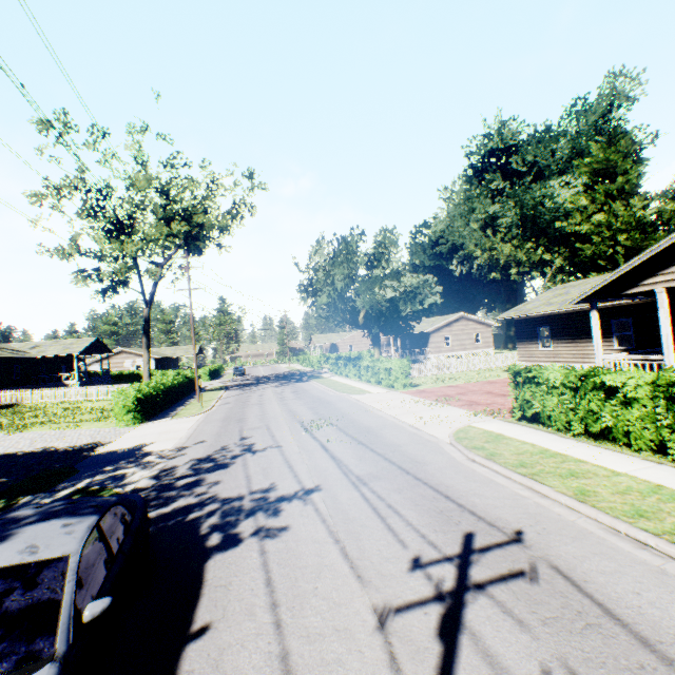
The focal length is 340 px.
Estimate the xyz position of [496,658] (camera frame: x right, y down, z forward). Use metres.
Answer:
(1.70, 3.43, 3.61)

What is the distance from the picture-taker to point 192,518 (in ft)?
24.5

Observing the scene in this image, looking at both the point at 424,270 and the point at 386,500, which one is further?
the point at 424,270

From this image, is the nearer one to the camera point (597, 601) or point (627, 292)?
point (597, 601)

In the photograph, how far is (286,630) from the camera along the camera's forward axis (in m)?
4.22

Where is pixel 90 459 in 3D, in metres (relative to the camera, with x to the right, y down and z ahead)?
(-9.57, 4.71, 13.05)

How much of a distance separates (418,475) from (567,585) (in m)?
4.27

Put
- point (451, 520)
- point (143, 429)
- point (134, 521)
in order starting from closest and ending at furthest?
1. point (134, 521)
2. point (451, 520)
3. point (143, 429)

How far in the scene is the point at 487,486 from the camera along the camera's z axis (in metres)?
7.68

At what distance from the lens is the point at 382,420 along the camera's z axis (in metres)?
15.0

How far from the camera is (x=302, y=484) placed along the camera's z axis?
8.73 metres

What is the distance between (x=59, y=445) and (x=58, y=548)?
49.6 feet

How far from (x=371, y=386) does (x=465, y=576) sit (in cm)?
2165

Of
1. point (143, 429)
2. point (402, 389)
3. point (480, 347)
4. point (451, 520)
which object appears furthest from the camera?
point (480, 347)

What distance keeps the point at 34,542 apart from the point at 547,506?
8058 millimetres

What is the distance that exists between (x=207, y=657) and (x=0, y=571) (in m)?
2.39

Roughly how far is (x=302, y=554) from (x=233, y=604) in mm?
1335

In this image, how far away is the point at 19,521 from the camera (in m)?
4.18

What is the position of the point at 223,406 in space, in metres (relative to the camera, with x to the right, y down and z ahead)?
(-8.10, 4.89, 23.88)

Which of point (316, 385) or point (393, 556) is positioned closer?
point (393, 556)

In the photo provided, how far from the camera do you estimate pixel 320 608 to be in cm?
453

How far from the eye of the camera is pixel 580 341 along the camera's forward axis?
20.3 metres

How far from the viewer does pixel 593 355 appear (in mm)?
19609
